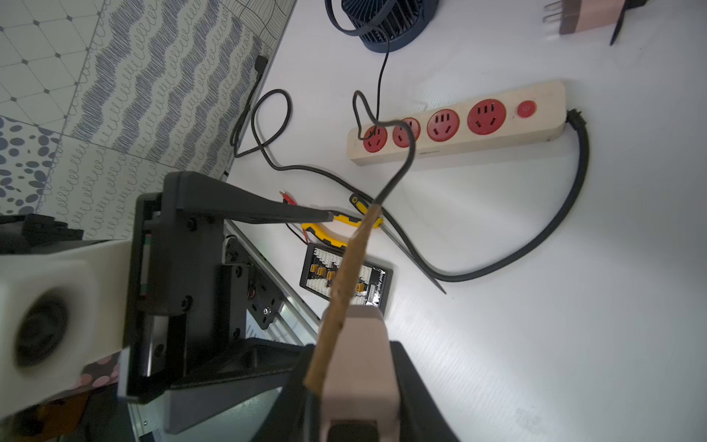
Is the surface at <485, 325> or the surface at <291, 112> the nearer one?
The surface at <485, 325>
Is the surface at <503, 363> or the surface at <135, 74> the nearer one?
The surface at <503, 363>
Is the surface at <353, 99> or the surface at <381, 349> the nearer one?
The surface at <381, 349>
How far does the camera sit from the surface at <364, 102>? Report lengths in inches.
15 inches
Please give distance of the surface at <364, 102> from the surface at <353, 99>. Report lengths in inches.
1 inch
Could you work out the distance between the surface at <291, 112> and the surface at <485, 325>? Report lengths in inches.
18 inches
